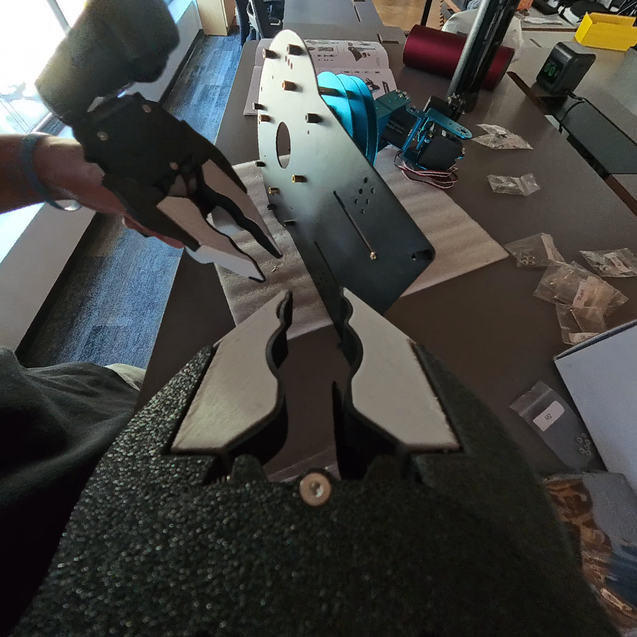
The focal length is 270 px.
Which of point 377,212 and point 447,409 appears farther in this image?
point 377,212

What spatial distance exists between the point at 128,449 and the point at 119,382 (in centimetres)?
36.5

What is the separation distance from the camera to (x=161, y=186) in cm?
20.9

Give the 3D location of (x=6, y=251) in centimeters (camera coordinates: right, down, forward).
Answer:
(-147.3, -31.7, 126.2)

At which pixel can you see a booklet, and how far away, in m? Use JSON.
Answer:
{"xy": [344, 58], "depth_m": 0.576}

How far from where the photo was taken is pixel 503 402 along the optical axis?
22.7 centimetres

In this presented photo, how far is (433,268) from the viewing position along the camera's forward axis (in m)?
0.30

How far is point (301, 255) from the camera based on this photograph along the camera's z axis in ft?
0.96

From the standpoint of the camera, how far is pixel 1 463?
0.17 m

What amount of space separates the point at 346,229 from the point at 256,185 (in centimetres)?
21.2

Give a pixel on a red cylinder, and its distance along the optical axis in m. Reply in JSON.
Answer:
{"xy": [444, 51], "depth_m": 0.526}

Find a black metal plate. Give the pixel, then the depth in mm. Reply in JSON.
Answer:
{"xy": [327, 279], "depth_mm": 249}

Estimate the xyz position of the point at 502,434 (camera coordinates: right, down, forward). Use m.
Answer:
(0.045, 0.028, 0.065)

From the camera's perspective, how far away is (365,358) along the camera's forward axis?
0.09 metres

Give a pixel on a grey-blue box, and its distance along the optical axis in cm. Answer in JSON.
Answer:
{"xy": [603, 389], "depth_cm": 20.4}

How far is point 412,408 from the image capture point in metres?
0.07

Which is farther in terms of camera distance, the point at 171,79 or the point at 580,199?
the point at 171,79

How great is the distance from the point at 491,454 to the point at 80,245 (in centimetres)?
231.1

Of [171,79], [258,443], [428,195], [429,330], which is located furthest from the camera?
[171,79]

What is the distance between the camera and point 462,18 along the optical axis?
56.5 cm

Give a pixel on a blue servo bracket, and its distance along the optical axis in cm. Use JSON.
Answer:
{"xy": [424, 131], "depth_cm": 35.7}

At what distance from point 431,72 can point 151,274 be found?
1.64 meters
